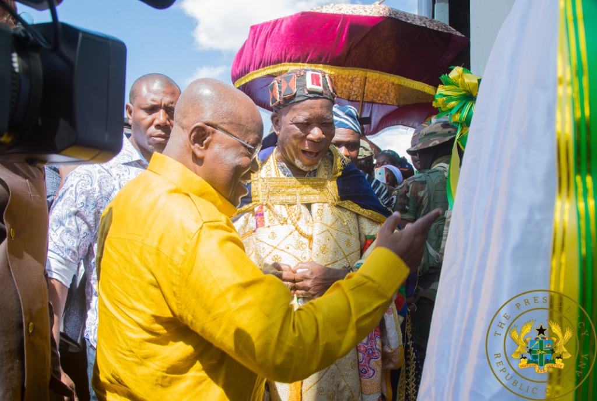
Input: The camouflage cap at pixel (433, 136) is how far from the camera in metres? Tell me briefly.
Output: About 3.25 metres.
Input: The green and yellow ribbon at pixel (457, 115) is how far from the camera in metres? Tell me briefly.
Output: About 2.23 metres.
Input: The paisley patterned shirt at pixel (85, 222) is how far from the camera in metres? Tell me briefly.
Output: About 2.38 metres.
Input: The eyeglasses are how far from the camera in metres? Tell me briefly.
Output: About 1.86 metres.
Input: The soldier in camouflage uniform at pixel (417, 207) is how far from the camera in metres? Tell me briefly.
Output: About 3.10 metres.
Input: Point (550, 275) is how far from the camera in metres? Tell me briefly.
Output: About 1.52 metres.
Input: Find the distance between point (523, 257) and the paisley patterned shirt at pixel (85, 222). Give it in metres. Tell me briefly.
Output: Around 1.43 metres, point to point.
